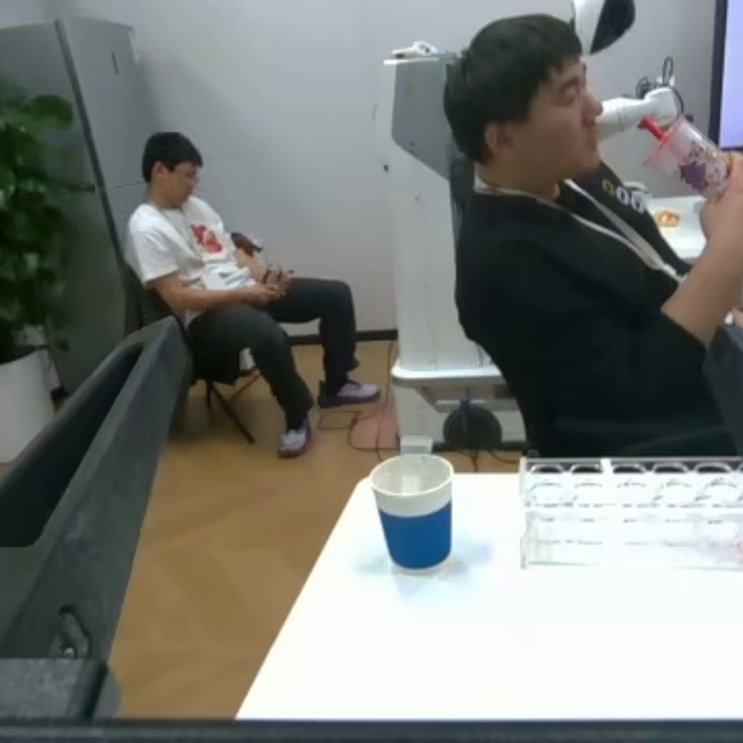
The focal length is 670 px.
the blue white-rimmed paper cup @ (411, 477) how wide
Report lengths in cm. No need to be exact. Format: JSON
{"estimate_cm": 6}

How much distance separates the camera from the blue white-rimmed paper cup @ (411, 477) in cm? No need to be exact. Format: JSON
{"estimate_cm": 64}

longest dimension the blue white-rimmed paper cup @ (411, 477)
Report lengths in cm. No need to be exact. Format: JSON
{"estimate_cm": 10}

